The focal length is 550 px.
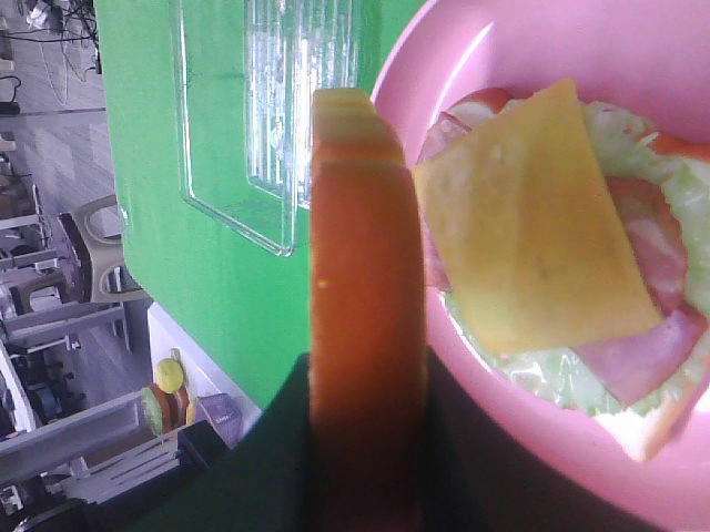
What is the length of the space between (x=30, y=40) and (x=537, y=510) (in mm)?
3653

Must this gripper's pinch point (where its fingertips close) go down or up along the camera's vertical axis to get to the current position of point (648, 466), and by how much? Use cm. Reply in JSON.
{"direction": "down", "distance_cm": 5.0}

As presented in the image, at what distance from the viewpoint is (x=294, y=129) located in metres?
0.35

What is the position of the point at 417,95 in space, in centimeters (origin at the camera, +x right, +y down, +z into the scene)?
(2.8, -6.8, 25.0)

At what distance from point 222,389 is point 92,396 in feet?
10.48

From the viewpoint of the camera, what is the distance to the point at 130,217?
25.22 inches

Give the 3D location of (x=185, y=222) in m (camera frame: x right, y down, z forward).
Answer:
(-0.159, -0.023, 0.521)

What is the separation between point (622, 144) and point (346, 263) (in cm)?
13.2

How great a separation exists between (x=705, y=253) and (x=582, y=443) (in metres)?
0.10

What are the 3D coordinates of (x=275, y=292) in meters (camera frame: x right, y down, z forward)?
(-0.060, 0.035, 0.421)

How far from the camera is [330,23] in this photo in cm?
30.7

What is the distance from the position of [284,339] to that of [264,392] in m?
0.07

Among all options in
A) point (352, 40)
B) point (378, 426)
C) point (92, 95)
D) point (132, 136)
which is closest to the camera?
point (378, 426)

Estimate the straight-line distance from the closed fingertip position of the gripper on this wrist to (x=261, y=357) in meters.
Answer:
0.36

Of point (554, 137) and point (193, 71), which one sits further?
point (193, 71)

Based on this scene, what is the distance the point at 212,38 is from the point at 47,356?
4088 millimetres

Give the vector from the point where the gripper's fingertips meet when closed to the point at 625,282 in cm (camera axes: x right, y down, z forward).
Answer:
(8.3, -2.0, 5.3)

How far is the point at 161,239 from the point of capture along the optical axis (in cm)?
57.9

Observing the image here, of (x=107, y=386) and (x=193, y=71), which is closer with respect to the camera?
(x=193, y=71)

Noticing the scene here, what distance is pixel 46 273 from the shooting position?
3.08 metres

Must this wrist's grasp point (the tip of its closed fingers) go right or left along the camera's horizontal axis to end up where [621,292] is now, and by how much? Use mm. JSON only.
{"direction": "right", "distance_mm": 83}

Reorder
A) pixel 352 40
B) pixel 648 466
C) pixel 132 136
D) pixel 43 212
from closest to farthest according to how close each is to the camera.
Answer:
pixel 648 466, pixel 352 40, pixel 132 136, pixel 43 212

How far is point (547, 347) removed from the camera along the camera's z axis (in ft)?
0.68

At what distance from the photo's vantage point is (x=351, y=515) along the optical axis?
0.08 meters

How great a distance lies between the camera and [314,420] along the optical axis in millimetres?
87

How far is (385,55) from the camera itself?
0.925 feet
